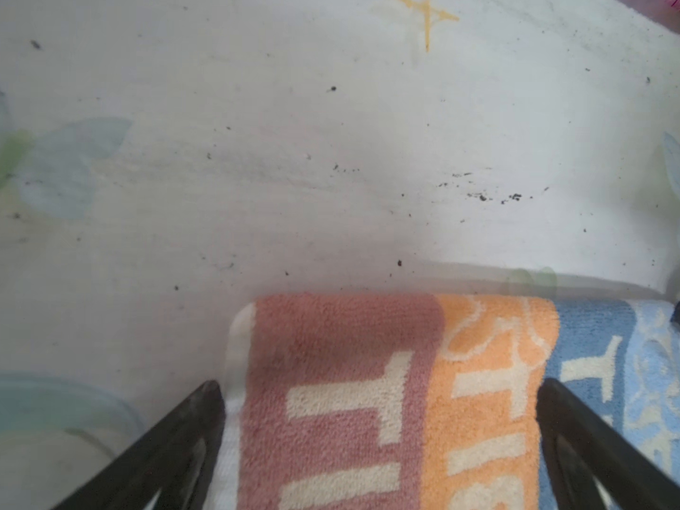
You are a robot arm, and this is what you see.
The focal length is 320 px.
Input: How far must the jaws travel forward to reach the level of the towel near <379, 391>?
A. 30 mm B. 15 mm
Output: B.
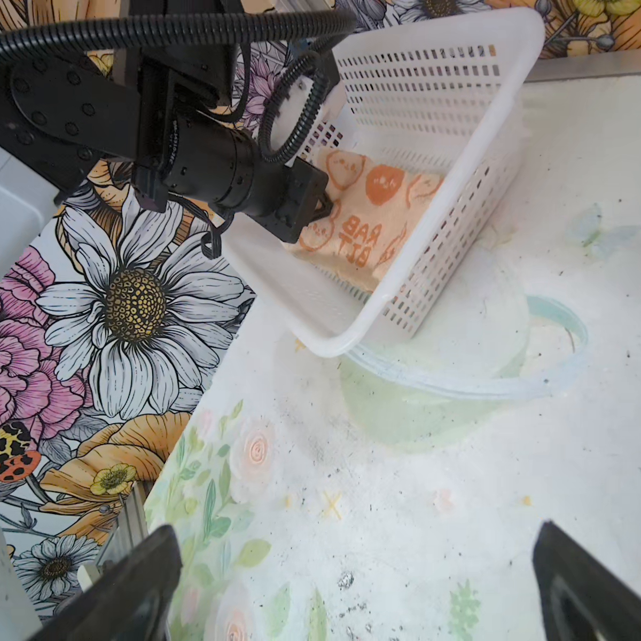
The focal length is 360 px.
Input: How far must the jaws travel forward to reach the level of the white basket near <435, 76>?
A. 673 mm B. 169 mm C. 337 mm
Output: C.
